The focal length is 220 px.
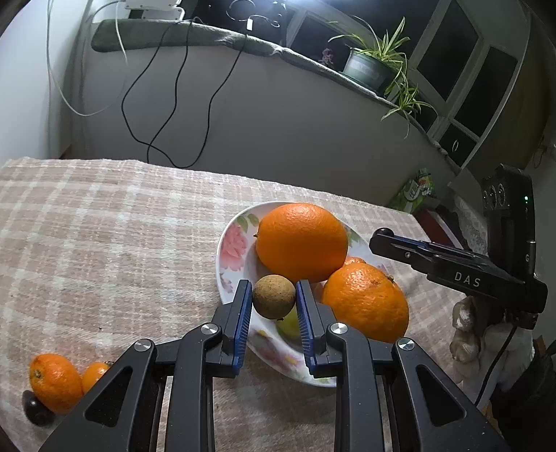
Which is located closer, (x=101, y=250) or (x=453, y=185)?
(x=101, y=250)

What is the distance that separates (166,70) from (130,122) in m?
0.14

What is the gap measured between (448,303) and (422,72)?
1.77m

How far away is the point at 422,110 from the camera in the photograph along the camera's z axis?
4.710 feet

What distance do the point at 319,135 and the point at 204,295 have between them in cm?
55.4

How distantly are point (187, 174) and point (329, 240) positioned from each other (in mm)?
192

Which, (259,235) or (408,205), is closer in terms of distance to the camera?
(259,235)

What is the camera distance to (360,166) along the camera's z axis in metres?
0.71

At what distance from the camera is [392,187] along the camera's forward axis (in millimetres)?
851

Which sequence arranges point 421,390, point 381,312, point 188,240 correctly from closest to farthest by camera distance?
point 421,390, point 381,312, point 188,240

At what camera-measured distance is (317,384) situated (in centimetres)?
10.9

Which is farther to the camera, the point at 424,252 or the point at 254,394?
the point at 424,252

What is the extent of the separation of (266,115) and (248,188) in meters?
0.32

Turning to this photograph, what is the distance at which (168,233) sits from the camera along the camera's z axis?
18.5 centimetres

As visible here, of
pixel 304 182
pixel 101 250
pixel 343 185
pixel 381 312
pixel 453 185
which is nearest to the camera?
pixel 381 312

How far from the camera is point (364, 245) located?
237 millimetres

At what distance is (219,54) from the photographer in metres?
0.35

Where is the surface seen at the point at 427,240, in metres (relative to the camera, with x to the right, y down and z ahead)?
(0.335, 0.032, 0.418)

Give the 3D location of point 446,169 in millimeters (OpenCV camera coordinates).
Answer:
(838, -283, 848)

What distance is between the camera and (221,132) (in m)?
0.51

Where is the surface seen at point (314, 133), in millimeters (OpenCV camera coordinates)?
(103, -256, 579)

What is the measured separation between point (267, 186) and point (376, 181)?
2.109 ft

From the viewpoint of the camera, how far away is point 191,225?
0.668 ft
